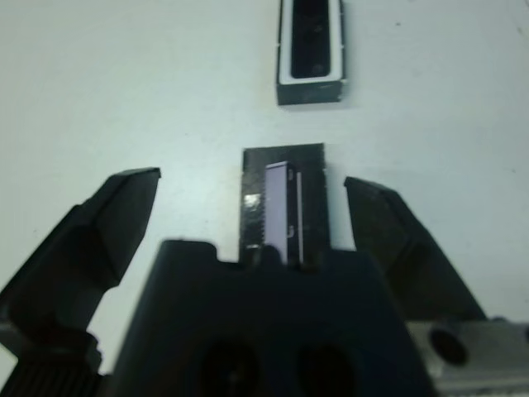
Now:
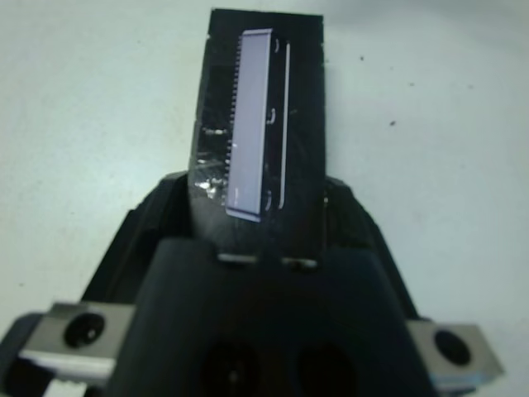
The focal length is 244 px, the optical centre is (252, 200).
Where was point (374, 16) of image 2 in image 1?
out of view
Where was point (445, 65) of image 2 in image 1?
out of view
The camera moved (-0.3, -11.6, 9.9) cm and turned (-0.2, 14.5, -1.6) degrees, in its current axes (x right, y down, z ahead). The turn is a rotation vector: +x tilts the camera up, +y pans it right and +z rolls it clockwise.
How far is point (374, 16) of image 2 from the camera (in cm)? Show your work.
Match in image 1: out of view, so can't triangulate
Depth ≈ 16.8 cm
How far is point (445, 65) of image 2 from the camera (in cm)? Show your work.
Match in image 1: out of view, so can't triangulate
Depth ≈ 16.0 cm
